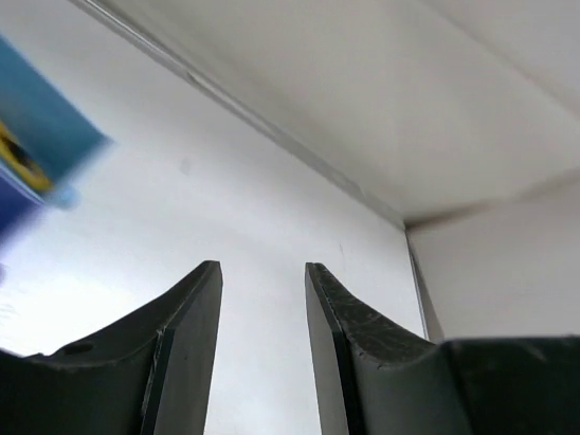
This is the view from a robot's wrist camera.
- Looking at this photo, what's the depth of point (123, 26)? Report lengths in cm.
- 45.2 centimetres
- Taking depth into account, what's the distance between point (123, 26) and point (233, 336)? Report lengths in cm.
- 35.5 centimetres
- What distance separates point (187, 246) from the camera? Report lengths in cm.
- 40.8 centimetres
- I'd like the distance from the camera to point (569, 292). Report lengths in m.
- 0.741 metres
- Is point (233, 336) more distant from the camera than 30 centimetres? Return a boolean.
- True
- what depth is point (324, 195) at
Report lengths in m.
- 0.669 metres
